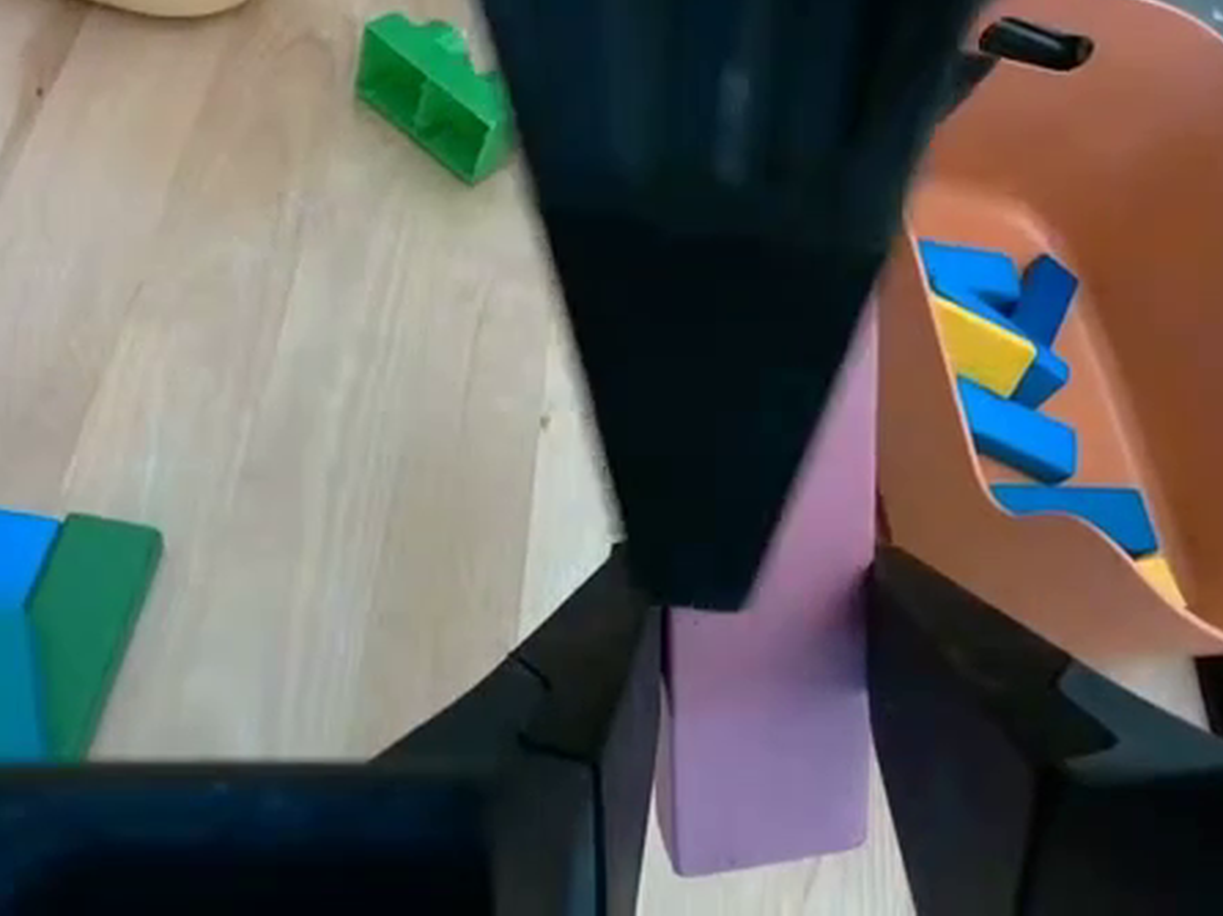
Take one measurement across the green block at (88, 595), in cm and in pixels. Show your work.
True span: about 5.3 cm
Edge pixels: (43, 715), (116, 523)
Span in pixels = sqrt((116 - 43)^2 + (715 - 523)^2) = 205 px
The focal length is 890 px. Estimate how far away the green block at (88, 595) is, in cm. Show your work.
Distance = focal length * true span / span in pixels = 890 * 5.3 / 205 = 23.0 cm
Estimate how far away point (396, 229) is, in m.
0.34
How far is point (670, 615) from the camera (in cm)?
9.7
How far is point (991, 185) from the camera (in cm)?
46.3
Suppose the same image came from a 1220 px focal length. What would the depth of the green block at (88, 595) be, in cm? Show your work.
Distance = focal length * true span / span in pixels = 1220 * 5.3 / 205 = 31.5 cm
